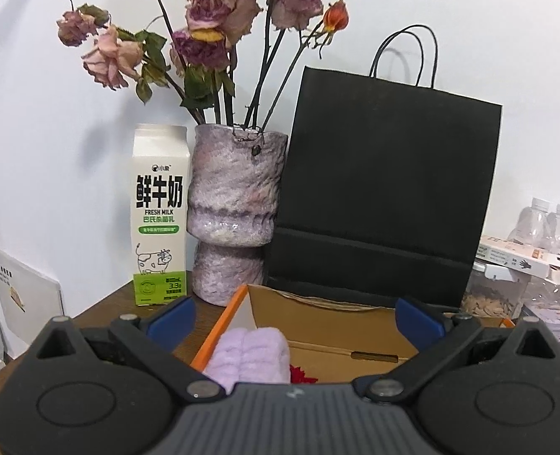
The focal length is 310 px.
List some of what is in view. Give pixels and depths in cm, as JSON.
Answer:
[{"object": "milk carton", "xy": [160, 218], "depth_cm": 37.2}, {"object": "open cardboard box", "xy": [323, 319], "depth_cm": 34.2}, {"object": "lilac fluffy towel", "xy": [252, 355], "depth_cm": 20.7}]

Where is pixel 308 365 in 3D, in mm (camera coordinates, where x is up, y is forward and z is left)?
(-153, 322, -30)

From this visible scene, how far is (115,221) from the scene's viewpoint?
0.578 meters

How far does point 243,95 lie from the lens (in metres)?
0.475

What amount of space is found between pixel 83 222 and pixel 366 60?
64.5cm

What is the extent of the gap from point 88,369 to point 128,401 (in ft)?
0.055

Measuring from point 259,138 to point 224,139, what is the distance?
0.137ft

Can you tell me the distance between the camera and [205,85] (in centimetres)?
36.7

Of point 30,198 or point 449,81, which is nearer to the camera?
point 449,81

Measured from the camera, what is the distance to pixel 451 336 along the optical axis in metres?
0.079

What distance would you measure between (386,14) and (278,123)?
0.259 m

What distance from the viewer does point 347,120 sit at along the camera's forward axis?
0.347 metres

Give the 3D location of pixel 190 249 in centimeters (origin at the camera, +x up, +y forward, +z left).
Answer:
(-3.2, 44.8, 13.1)

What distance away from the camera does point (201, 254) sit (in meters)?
0.426

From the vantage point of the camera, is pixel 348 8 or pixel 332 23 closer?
pixel 332 23

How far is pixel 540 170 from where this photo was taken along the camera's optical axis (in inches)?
15.41

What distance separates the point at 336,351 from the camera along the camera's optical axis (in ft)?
1.139

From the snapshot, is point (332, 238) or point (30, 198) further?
point (30, 198)
